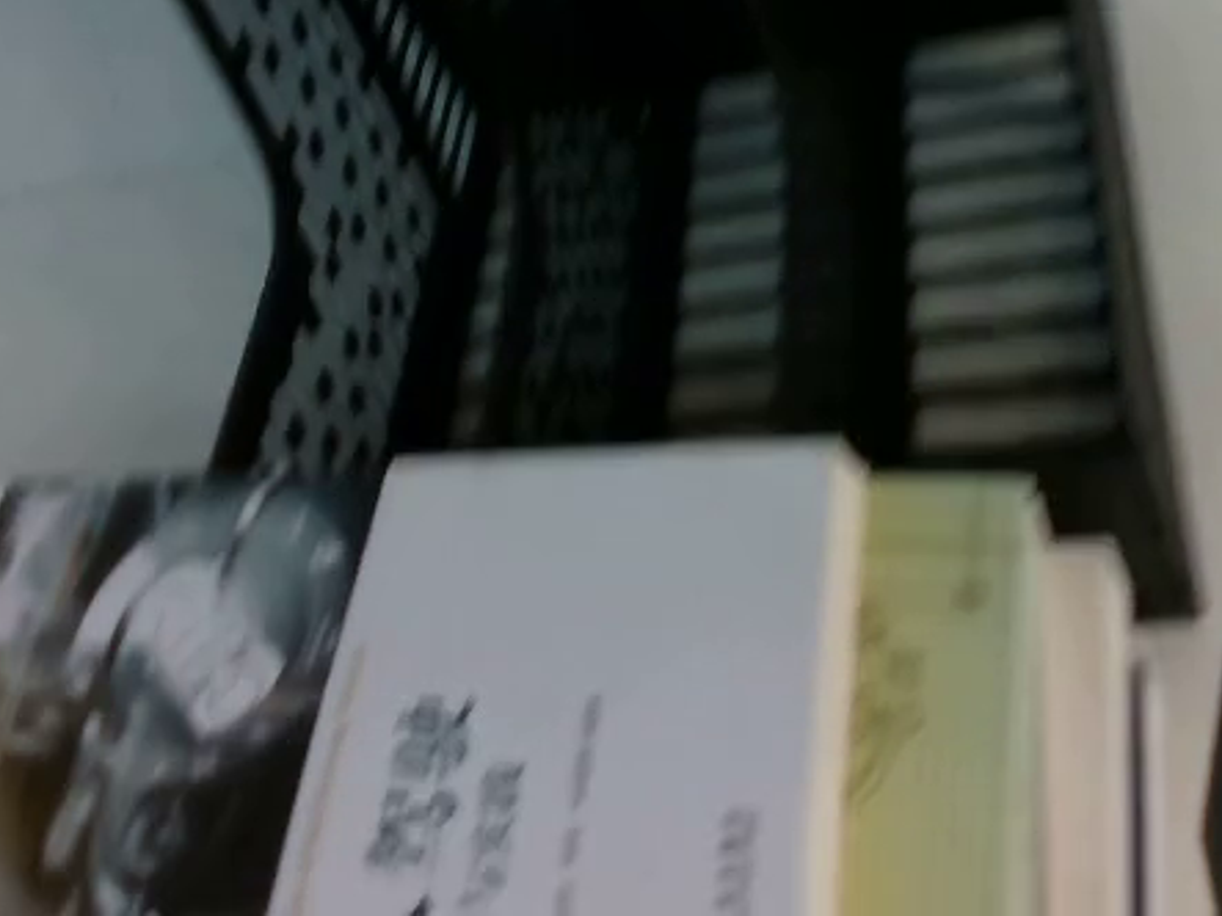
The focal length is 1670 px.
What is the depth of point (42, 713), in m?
0.370
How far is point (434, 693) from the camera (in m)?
0.339
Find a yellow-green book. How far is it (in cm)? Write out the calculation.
Location: (944, 729)
Opposite edges: (856, 695), (1038, 698)
Size in the image = √((1038 - 856)² + (698 - 695)²) = 182 px
Actual size ≈ 3.3 cm
Depth = focal length × actual size / size in the image = 1670 × 3.3 / 182 = 30.3 cm
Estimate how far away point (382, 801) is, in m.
0.327
